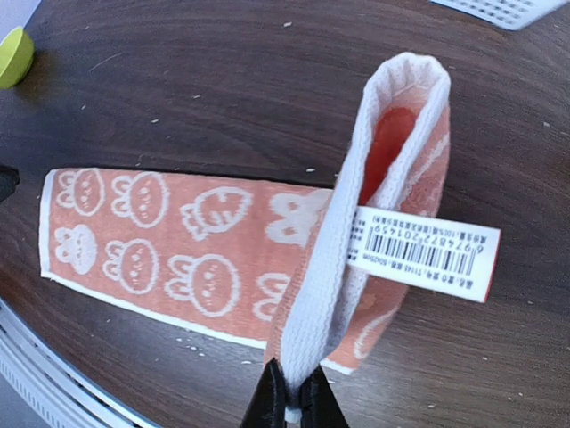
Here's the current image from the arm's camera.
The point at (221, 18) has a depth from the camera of 26.9 centimetres.
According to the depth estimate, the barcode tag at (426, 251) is 6.4 centimetres from the camera.
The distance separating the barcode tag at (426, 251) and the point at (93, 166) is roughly 32.3 centimetres.
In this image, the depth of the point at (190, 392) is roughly 22.7 centimetres.
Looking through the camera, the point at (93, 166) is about 27.2 centimetres away.
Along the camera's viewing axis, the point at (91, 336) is 25.0 centimetres out.
